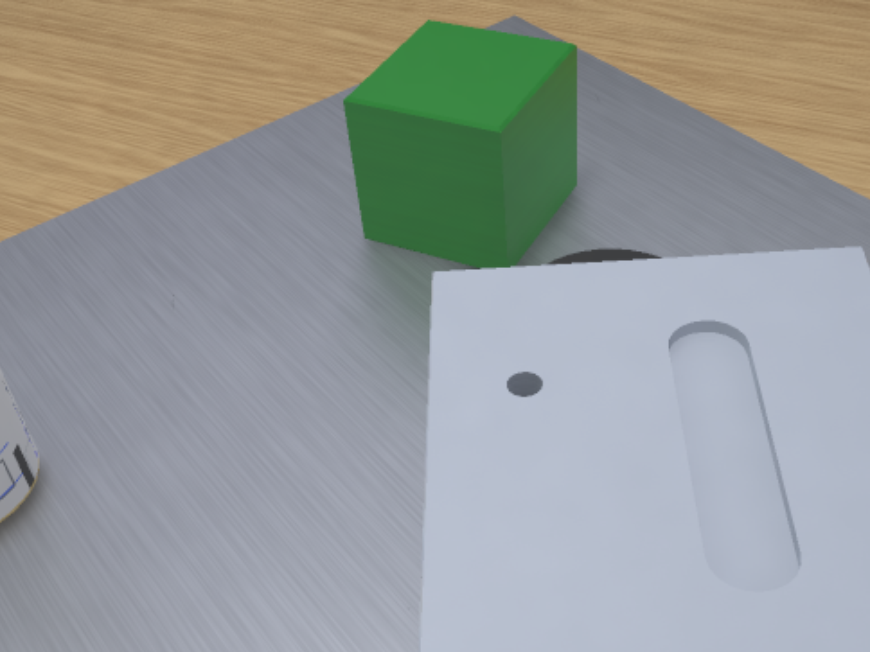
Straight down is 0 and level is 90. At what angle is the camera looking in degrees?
around 50 deg

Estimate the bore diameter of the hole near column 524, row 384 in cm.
around 0.9 centimetres

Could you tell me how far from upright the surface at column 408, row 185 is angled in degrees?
around 0 deg

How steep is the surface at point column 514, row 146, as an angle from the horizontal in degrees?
around 90 deg

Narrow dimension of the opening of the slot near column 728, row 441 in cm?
around 1.9 centimetres

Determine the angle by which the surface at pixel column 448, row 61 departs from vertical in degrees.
around 90 deg

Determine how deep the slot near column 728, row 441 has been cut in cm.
around 0.4 centimetres

